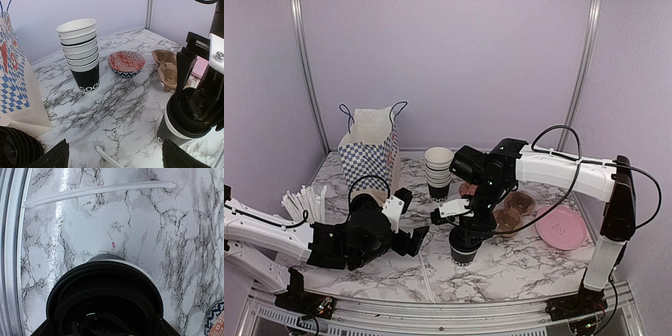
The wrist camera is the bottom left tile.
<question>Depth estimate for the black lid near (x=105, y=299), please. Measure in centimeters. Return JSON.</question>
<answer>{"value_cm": 8.3}</answer>
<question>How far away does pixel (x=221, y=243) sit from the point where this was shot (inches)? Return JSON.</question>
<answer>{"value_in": 8.4}</answer>
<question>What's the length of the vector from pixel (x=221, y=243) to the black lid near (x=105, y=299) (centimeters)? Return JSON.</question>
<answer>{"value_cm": 24.6}</answer>
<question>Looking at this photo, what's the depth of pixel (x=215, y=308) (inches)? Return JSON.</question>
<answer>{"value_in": 7.8}</answer>
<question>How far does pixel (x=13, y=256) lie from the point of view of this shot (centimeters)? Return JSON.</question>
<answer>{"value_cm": 20.9}</answer>
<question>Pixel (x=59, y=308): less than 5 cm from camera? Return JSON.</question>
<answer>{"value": false}</answer>
